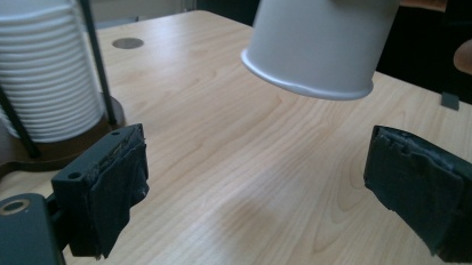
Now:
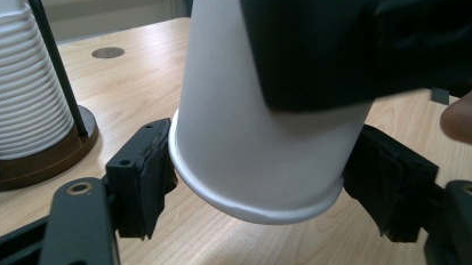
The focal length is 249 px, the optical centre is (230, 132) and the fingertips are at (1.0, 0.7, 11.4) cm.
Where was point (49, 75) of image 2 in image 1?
[87, 66]
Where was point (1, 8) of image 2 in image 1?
[53, 2]
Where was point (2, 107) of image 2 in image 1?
[45, 95]
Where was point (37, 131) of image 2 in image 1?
[73, 118]
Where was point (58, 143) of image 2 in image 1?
[91, 129]
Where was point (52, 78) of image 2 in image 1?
[89, 68]
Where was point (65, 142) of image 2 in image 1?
[97, 129]
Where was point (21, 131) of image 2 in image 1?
[60, 117]
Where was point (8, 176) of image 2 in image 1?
[48, 158]
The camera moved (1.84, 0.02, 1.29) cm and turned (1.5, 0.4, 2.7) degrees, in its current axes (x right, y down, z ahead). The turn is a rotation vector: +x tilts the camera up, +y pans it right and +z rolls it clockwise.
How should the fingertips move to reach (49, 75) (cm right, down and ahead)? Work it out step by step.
In image 1: (87, 66)
Lens distortion: small
With the camera's turn undone = (87, 66) rotated by (-1.5, -0.4, -2.7) degrees = (83, 79)
Parallax in x = 83 - 49 = 34 px
Pixels from centre = 83 - 230 = -147 px
Depth = (focal length · move right - pixels from centre · move ahead) / parallax = (249 · 1.84 - (-147) · 1.29) / 34 = (458.16 - (-189.63)) / 34 = 647.79 / 34 = 19.1 cm
Right of the camera ≈ -14.1 cm
Down from the camera ≈ -4.4 cm
Offset = (right, down, depth) - fingertips = (-14.1, -4.4, 19.1) - (1.0, 0.7, 11.4) = (-15.1, -5.1, 7.7) cm
Would the fingertips close on that exact spot? no
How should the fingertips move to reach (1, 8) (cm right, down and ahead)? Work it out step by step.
In image 1: (53, 2)
Lens distortion: small
With the camera's turn undone = (53, 2) rotated by (-1.5, -0.4, -2.7) degrees = (47, 18)
Parallax in x = 47 - 1 = 46 px
Pixels from centre = 47 - 230 = -183 px
Depth = (focal length · move right - pixels from centre · move ahead) / parallax = (249 · 1.84 - (-183) · 1.29) / 46 = (458.16 - (-236.07)) / 46 = 694.23 / 46 = 15.1 cm
Right of the camera = (x - centre x) · depth / focal length = (1 - 230) · 15.1 / 249 = -13.9 cm
Down from the camera = (y - centre y) · depth / focal length = (8 - 132) · 15.1 / 249 = -7.5 cm
Offset = (right, down, depth) - fingertips = (-13.9, -7.5, 15.1) - (1.0, 0.7, 11.4) = (-14.9, -8.2, 3.7) cm
Would the fingertips close on that exact spot? no
